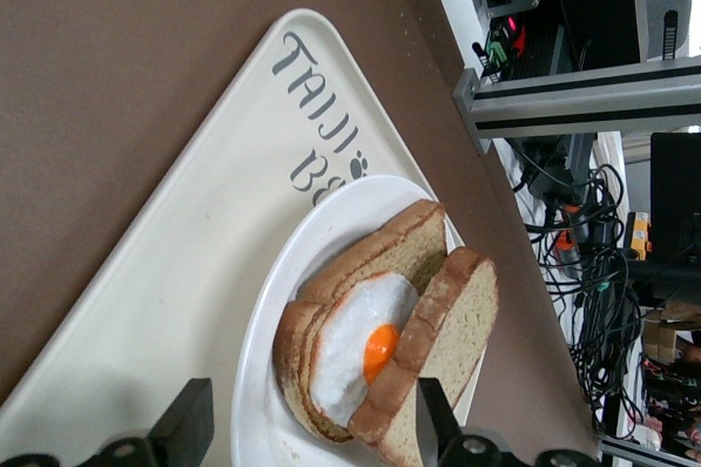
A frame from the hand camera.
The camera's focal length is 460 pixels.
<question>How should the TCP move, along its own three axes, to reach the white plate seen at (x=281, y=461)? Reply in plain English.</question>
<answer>Shift 1.0 in to the left, 3.1 in down and 3.3 in forward.</answer>
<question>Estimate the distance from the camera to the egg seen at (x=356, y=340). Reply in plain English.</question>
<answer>The egg seen at (x=356, y=340) sits about 9.8 in away.</answer>
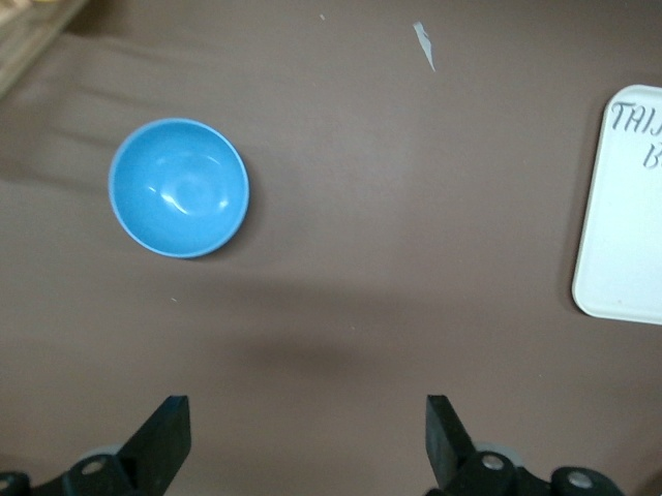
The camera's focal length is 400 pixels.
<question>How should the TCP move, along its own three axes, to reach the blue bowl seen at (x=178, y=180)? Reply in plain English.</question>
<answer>Shift 6.2 in to the left, 4.6 in up and 10.7 in forward.</answer>
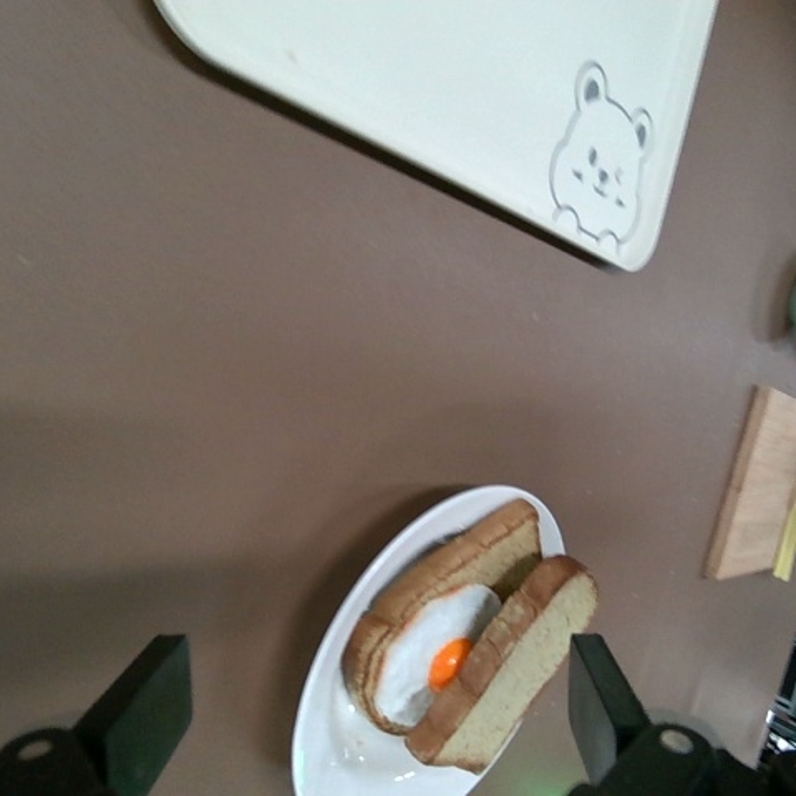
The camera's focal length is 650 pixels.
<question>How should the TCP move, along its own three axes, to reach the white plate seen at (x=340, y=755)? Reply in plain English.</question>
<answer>Shift 1.3 in to the left, 5.5 in down and 6.6 in forward.</answer>
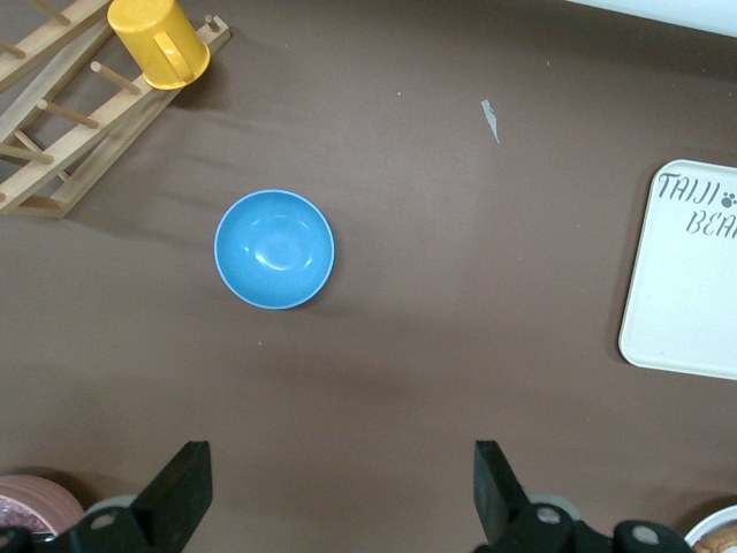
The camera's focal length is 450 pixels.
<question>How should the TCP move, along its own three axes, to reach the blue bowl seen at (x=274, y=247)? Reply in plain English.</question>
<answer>Shift 4.3 in to the left, 2.8 in up and 15.1 in forward.</answer>
